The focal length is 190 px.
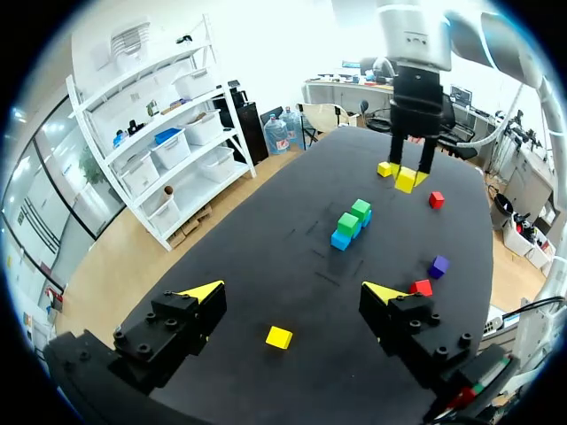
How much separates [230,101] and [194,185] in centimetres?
88.4

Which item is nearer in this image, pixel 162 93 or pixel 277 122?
pixel 162 93

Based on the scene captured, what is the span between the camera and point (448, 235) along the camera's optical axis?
1.065 ft

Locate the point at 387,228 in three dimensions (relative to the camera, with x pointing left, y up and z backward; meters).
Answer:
(-0.210, -0.027, -0.373)

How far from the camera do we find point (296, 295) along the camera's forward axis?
31.3 centimetres

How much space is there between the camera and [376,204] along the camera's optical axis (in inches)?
16.78

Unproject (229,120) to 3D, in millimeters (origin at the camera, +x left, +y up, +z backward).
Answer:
(592, 910, -1539)

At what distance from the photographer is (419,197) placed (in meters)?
0.416

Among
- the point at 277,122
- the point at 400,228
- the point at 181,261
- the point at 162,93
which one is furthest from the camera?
the point at 277,122

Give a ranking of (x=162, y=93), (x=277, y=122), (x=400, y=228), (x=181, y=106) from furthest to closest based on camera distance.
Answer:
1. (x=277, y=122)
2. (x=162, y=93)
3. (x=181, y=106)
4. (x=400, y=228)

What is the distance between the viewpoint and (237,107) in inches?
63.55

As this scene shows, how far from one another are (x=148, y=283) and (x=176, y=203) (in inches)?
31.34

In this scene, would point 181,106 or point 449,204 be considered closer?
point 449,204

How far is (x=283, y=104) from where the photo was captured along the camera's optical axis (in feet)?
7.298

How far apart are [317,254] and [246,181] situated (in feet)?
5.296

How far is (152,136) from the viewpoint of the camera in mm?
1213

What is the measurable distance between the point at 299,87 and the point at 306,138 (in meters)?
1.080

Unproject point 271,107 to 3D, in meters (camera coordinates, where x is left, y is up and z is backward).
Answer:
(0.268, 1.421, -2.129)

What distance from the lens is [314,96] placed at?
8.318 feet

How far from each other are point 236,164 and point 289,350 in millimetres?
1824

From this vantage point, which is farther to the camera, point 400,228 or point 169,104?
point 169,104

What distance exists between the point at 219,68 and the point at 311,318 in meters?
1.665

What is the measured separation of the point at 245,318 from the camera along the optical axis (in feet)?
0.959
